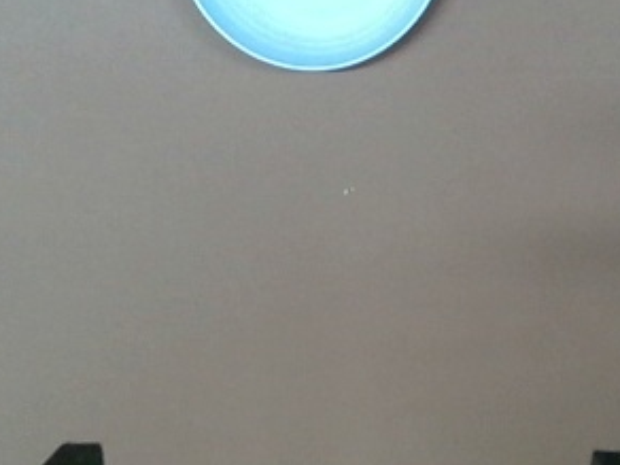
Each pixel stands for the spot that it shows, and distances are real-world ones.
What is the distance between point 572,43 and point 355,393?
335 mm

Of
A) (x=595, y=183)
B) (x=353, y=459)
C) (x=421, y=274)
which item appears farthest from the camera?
(x=353, y=459)

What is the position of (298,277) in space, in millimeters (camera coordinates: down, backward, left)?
(36, -680, 8)

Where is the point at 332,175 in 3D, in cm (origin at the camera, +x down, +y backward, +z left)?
(-4.6, -65.2, -1.9)

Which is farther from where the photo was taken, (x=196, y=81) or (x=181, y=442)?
(x=181, y=442)

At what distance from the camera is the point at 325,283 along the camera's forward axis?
2.222ft

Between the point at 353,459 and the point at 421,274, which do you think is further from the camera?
the point at 353,459

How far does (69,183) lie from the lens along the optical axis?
69.1 centimetres

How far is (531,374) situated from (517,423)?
0.150 feet

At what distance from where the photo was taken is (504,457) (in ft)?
2.274

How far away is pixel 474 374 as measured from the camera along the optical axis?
26.66 inches

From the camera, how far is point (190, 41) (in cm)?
64.1

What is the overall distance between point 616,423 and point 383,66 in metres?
0.351

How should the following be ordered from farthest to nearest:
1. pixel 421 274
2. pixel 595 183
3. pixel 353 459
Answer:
1. pixel 353 459
2. pixel 421 274
3. pixel 595 183

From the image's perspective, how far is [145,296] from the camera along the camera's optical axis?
707mm

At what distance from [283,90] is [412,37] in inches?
4.26

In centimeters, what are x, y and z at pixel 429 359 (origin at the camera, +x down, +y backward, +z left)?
(10.5, -68.0, -10.0)

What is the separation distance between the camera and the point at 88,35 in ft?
2.146

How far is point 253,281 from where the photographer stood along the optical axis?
0.688 metres

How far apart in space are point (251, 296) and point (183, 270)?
0.060 m

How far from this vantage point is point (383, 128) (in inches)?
24.99

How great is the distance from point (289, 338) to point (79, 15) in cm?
30.6
